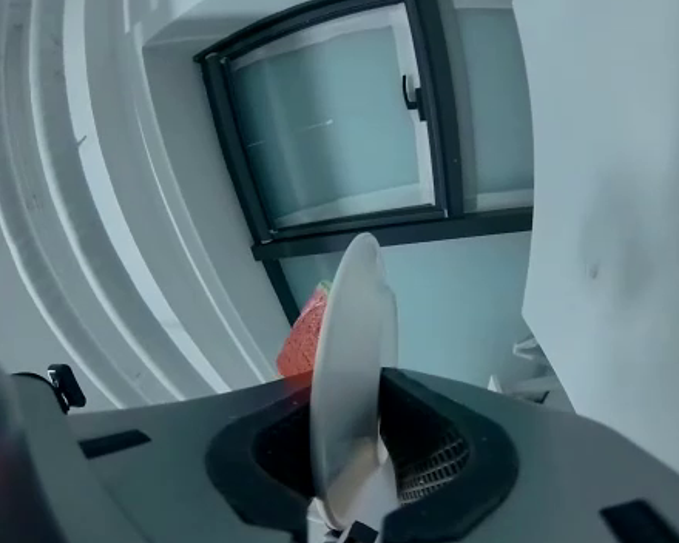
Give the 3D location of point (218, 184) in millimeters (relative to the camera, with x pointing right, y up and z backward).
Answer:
(-509, 354, -890)

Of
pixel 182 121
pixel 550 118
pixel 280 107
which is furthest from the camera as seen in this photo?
pixel 280 107

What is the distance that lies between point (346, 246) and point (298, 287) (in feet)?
1.463

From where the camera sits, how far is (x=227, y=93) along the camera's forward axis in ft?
2.481

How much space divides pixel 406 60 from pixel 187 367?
1464 millimetres

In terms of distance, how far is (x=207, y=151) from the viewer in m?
0.822

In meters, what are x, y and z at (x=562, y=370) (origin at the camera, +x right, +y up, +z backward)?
(0.456, -0.219, -0.341)

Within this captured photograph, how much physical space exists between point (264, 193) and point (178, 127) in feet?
1.448

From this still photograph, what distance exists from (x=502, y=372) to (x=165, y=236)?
79.02 inches

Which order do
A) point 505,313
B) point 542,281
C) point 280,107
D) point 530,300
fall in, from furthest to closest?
point 505,313, point 280,107, point 530,300, point 542,281

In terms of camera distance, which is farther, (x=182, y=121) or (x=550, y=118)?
(x=182, y=121)

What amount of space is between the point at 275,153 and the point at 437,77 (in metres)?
0.683

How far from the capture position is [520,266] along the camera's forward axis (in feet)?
2.892

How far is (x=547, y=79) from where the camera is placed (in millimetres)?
247

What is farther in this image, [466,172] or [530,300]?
[466,172]

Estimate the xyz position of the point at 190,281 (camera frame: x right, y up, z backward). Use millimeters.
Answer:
(-656, -49, -956)

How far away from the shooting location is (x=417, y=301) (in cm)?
112.1

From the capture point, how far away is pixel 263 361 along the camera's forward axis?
1.124m

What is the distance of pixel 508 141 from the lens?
660mm

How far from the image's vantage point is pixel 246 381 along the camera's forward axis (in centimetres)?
120.8

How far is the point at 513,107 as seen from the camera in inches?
23.26

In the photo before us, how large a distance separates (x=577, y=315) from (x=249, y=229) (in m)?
1.190

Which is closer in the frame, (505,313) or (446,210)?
(446,210)
